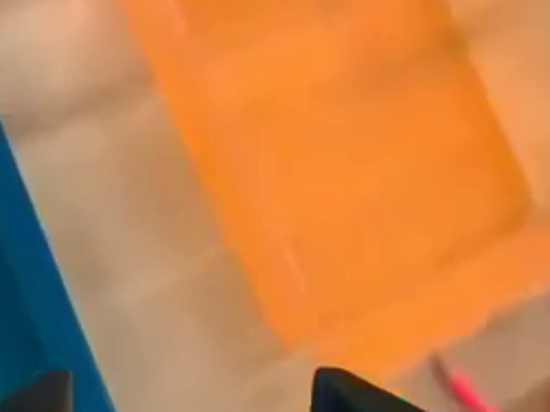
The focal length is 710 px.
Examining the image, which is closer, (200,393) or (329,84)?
(200,393)

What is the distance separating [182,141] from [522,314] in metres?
0.206

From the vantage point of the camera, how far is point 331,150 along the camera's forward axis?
37.3 centimetres

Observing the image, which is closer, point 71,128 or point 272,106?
point 71,128

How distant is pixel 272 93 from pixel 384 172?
0.233ft

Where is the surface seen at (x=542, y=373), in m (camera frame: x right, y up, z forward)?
(0.141, -0.091, 0.404)

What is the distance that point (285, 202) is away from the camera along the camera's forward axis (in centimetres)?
35.9

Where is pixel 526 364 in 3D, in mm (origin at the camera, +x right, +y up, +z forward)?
(132, -86, 401)

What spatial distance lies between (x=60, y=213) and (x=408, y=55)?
0.201 m

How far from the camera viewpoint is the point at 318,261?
0.361 m

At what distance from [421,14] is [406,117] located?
56 mm

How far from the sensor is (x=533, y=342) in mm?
405

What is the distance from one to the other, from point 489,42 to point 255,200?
182 mm

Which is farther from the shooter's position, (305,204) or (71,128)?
(305,204)

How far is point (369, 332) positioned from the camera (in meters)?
0.366

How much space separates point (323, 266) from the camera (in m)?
0.362

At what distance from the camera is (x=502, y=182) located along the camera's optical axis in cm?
41.0

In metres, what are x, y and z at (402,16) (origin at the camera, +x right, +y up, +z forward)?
(0.063, 0.097, 0.399)

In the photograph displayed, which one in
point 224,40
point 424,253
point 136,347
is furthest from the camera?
point 424,253

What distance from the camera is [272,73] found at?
0.365 meters

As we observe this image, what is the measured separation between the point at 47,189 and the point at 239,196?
8.8 centimetres

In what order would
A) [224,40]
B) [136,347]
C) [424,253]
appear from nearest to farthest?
1. [136,347]
2. [224,40]
3. [424,253]

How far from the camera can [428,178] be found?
39.3cm
